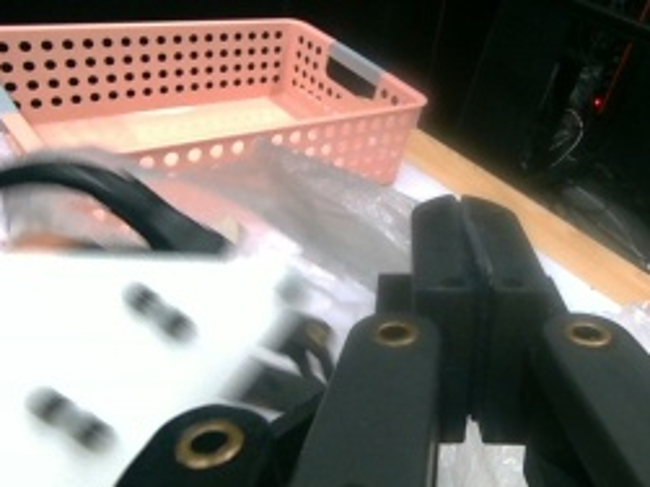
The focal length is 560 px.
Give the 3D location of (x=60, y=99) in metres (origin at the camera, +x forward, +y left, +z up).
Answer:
(0.511, 0.220, 0.122)

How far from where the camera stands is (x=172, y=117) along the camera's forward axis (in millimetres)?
549

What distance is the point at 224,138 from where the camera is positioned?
0.373 meters

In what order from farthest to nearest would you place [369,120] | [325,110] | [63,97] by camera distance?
[325,110] → [63,97] → [369,120]

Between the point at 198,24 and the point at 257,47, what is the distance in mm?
69

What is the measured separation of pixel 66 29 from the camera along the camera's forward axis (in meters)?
0.484

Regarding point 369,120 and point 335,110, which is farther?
point 335,110

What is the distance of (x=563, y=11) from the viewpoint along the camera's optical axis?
1.075m

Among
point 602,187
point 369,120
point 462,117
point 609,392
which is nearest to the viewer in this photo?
point 609,392

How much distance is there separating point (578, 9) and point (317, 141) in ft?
2.924

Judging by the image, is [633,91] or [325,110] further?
[633,91]

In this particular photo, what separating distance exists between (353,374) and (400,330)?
0.012 metres

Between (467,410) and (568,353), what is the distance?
24mm

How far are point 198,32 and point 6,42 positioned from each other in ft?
0.493

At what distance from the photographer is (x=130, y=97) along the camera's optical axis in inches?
21.20

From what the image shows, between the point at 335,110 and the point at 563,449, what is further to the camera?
the point at 335,110

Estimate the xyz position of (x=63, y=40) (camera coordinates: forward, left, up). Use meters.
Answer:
(0.490, 0.210, 0.166)

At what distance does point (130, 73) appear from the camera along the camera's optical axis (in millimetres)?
530

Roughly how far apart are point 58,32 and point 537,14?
4.124ft

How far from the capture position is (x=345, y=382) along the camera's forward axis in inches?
2.54

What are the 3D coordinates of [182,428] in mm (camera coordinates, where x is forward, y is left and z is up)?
(62, 14, -19)

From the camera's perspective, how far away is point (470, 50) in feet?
4.762

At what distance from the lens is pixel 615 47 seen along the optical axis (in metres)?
1.722
